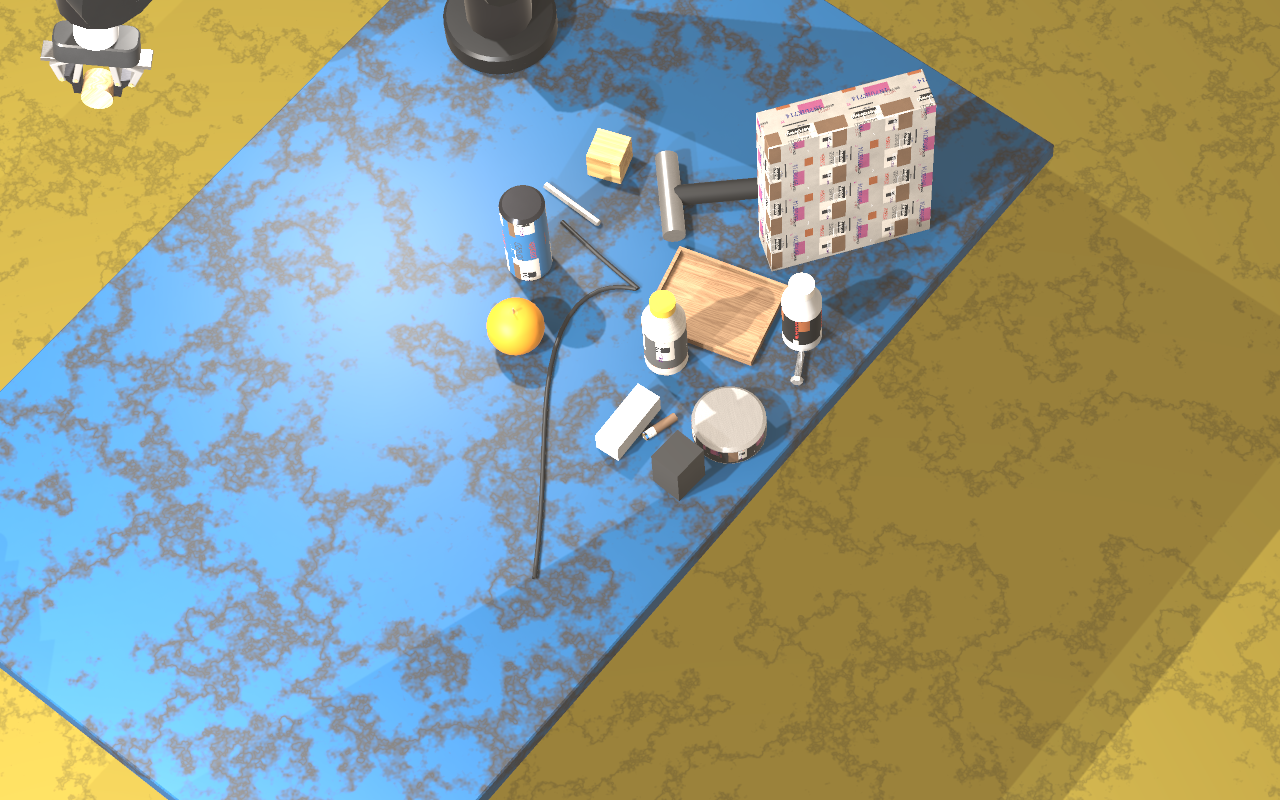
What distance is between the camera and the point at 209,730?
152.90 inches

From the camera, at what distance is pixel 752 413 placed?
13.130ft

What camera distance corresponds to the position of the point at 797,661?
15.673 feet

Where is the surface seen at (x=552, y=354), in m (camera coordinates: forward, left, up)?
(4.084, 0.101, 0.052)

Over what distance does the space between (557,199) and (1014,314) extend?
3.430 feet

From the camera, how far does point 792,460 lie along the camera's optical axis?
4923 mm

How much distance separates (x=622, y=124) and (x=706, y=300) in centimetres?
26.6

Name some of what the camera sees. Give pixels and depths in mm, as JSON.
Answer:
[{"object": "battery", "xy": [659, 426], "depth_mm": 4027}, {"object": "bottle", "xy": [801, 313], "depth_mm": 4005}]

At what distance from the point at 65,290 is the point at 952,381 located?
127.9cm

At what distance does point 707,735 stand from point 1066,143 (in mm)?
1062

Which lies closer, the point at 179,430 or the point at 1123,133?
the point at 179,430

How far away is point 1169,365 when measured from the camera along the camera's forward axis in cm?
496.8

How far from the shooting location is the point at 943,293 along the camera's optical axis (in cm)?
504.0

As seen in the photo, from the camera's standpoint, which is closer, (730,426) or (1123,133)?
(730,426)

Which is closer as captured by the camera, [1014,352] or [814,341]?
[814,341]

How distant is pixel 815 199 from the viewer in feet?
13.178

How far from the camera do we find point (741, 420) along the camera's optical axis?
13.118ft

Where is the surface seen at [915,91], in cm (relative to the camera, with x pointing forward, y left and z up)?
(392.4, -30.5, 34.1)
